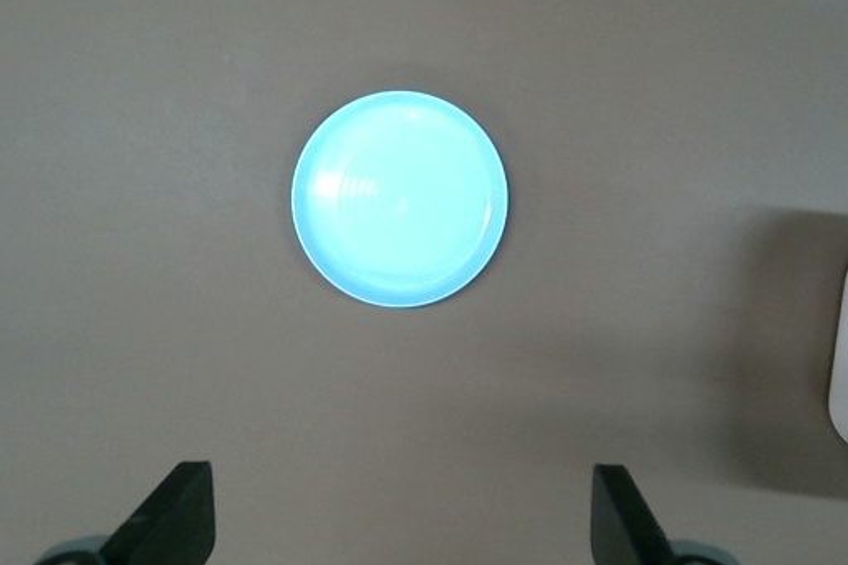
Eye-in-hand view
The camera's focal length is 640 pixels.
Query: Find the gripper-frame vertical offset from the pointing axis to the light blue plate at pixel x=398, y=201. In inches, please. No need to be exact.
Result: Up by 3 inches
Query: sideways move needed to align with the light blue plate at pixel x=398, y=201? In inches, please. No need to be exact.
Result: Left by 1 inch
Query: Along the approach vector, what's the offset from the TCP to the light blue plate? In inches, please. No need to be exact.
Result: 16 inches
